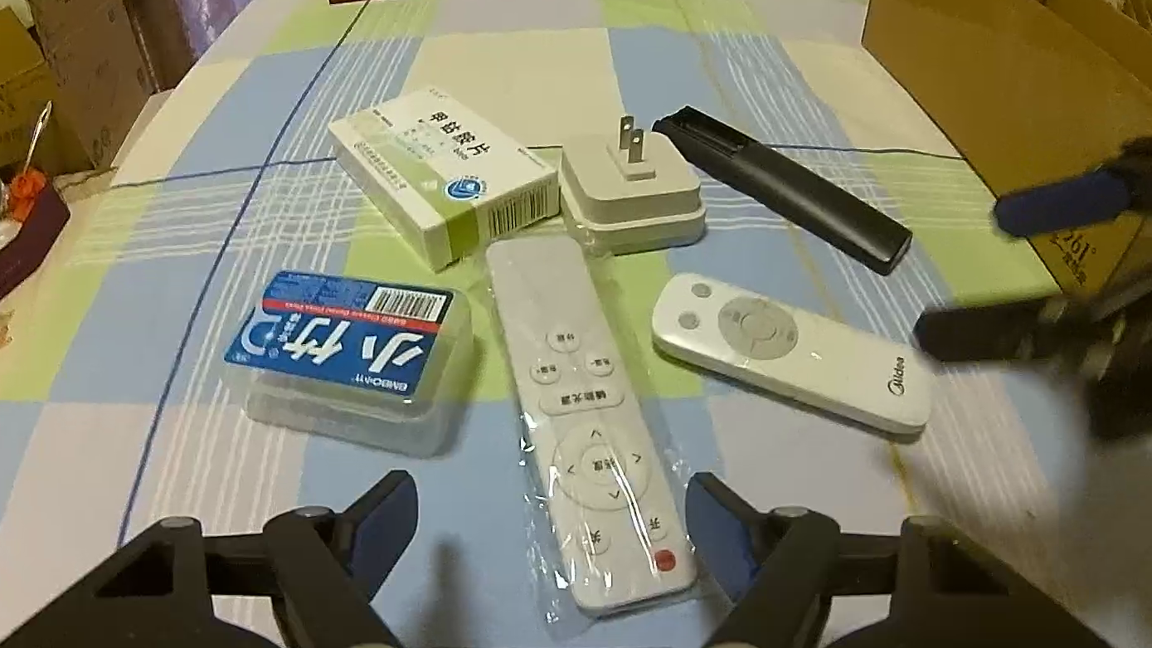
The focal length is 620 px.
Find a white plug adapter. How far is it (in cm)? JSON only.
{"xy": [634, 193], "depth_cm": 26.3}
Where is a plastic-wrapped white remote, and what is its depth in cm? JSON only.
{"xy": [620, 534], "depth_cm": 17.9}
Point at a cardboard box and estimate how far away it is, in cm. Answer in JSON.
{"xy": [1031, 74], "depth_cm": 25.8}
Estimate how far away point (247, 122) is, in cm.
36.7
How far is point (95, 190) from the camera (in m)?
0.796
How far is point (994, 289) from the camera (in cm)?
26.4
